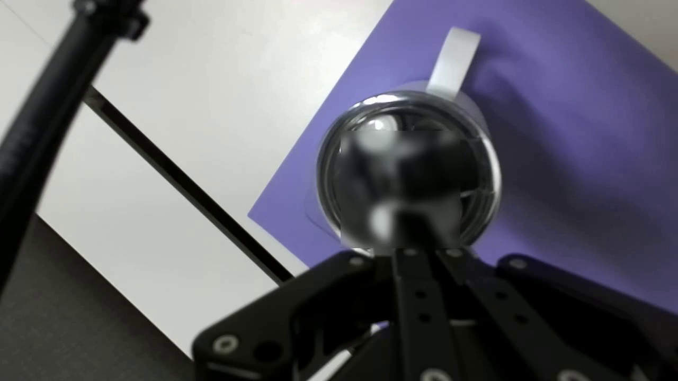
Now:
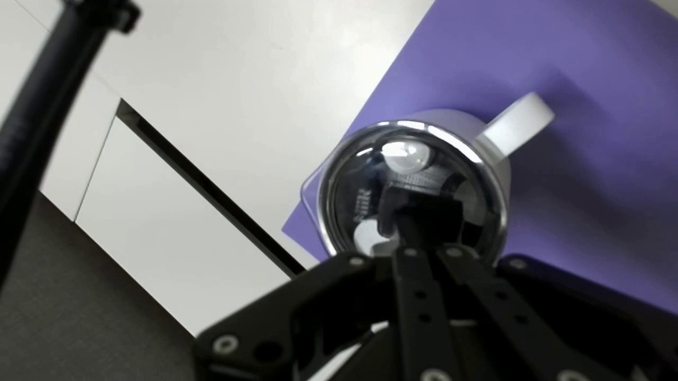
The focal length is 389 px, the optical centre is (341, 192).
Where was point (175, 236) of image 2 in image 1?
[139, 224]
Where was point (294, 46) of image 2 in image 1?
[263, 33]
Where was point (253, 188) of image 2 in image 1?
[221, 174]
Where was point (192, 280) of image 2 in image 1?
[157, 269]
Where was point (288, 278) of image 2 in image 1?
[255, 265]
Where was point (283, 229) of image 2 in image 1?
[249, 215]
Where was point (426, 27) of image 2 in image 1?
[390, 17]
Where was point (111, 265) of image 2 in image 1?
[72, 256]
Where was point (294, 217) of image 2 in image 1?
[260, 202]
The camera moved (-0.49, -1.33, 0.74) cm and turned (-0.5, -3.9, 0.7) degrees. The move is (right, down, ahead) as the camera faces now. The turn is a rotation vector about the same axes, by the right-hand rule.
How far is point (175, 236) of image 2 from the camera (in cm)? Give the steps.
In image 1: (139, 224)
Lens distortion: small
Without the rotation = (139, 224) rotated by (0.5, 3.9, -0.7) degrees = (172, 222)
Disparity in y = 222 − 236 = -14 px
Pixels from centre = 222 − 192 = 30 px
Depth = (focal length × move down − pixels from centre × move ahead) / disparity = (389 × (-1.33) − 30 × 0.74) / (-14) = (-517.37 − 22.2) / (-14) = -539.57 / (-14) = 38.5 cm
